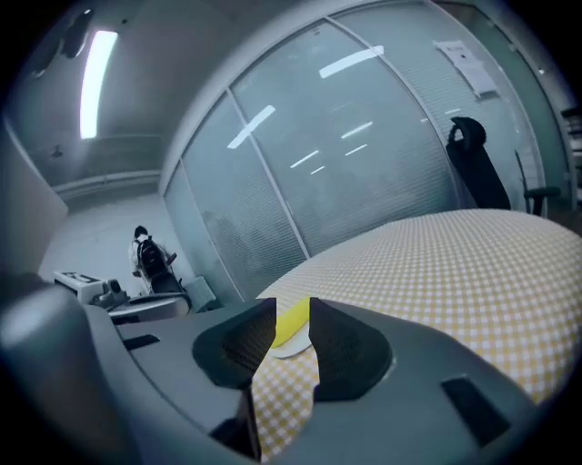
The distance between the camera and pixel (205,182) comes out to 1.3 m.
Pixel (188,266) sits 2.0 m from the camera.
Between pixel (196,279) and pixel (373,255), the more distant from the lens is pixel (196,279).
